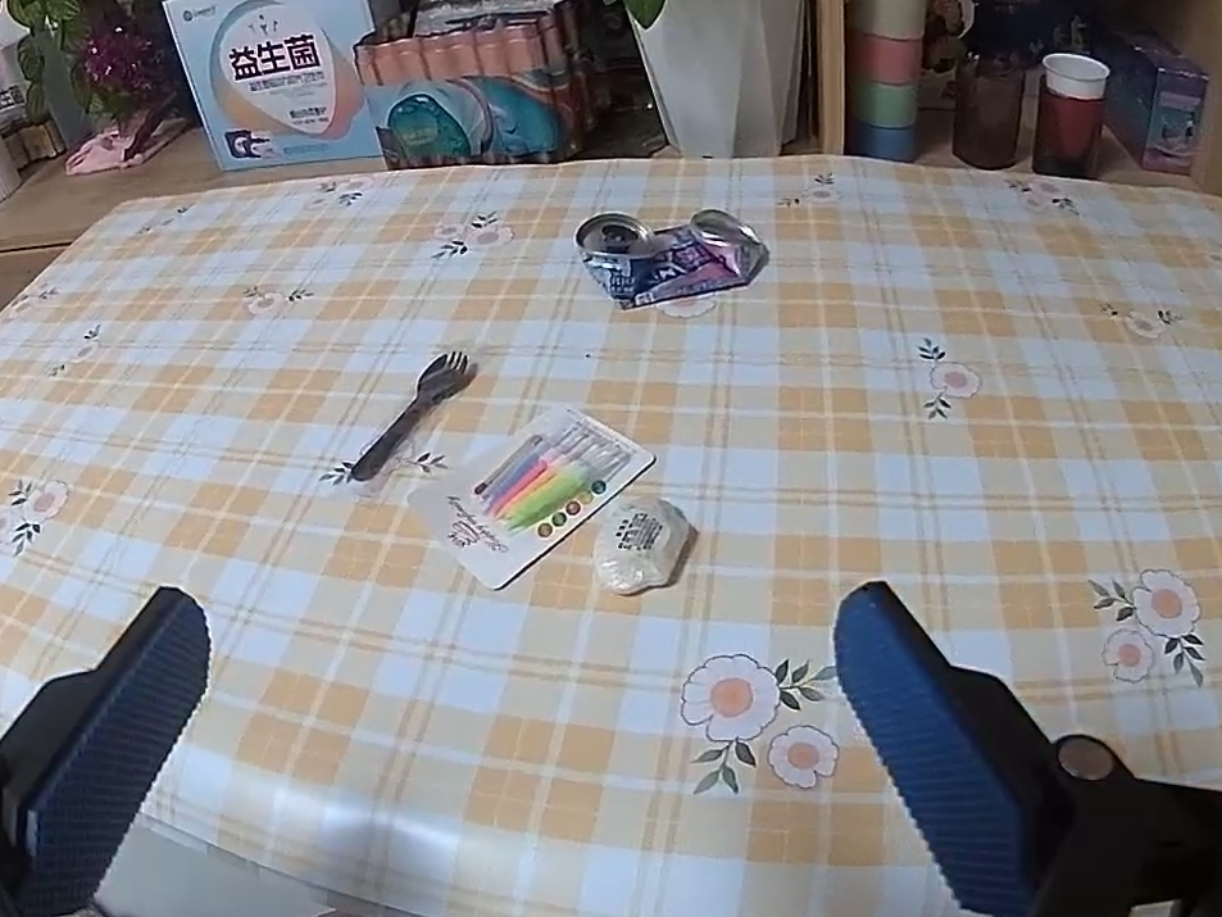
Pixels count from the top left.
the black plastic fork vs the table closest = table
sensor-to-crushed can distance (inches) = 20.4
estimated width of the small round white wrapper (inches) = 1.6
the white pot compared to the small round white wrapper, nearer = small round white wrapper
